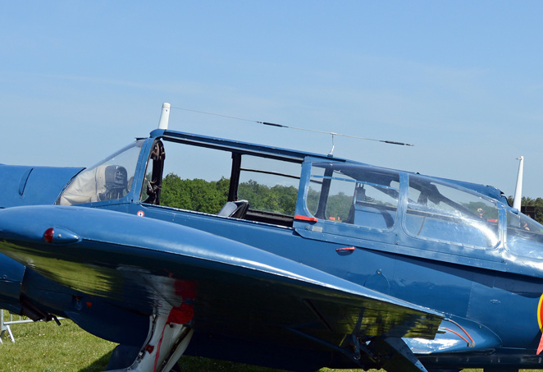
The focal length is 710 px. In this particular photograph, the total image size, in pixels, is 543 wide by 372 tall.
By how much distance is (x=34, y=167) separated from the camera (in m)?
6.95

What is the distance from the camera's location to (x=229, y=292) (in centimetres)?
423

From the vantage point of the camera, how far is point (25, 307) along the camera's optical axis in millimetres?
6531

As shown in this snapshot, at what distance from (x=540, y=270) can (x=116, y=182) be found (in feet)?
11.7

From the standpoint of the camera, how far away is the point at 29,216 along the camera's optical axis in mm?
3676

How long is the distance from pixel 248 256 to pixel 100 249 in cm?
66

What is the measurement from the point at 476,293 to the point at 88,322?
3.24 m

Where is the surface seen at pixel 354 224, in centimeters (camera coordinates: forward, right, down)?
(559, 66, 30)

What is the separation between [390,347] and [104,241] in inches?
90.1

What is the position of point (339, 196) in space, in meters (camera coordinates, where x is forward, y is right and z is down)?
(5.70, 0.55, 0.09)

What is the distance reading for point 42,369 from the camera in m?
8.43

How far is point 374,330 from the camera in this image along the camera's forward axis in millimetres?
4586

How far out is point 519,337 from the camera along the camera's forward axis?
5.56m

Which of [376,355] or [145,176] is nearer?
[376,355]

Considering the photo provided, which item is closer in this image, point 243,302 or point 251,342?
point 243,302

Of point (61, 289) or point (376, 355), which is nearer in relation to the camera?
point (376, 355)

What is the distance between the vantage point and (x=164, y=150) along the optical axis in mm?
6166

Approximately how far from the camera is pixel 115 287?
468cm

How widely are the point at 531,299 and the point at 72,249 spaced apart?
3.68 metres

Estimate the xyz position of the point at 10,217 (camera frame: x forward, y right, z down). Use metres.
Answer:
(3.70, -1.21, 0.17)

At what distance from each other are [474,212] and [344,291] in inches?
104
